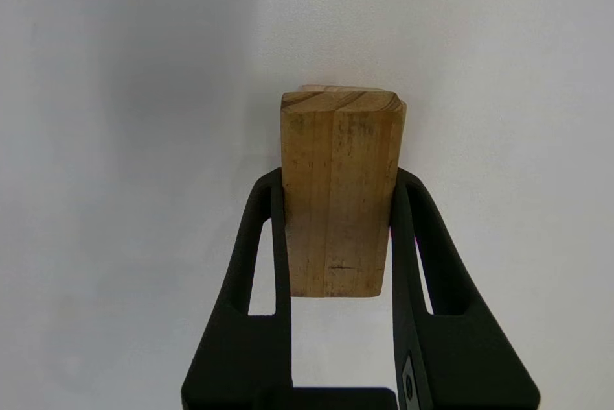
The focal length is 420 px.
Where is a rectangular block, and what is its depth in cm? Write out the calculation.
Location: (339, 192)
Opposite edges: (283, 191), (393, 191)
Size in the image = 393 − 283 = 110 px
Real size ≈ 3.7 cm
Distance = focal length × real size ÷ size in the image = 420 × 3.7 ÷ 110 = 14.1 cm
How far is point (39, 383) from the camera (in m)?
0.21
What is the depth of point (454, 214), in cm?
20.5
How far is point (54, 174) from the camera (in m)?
0.17
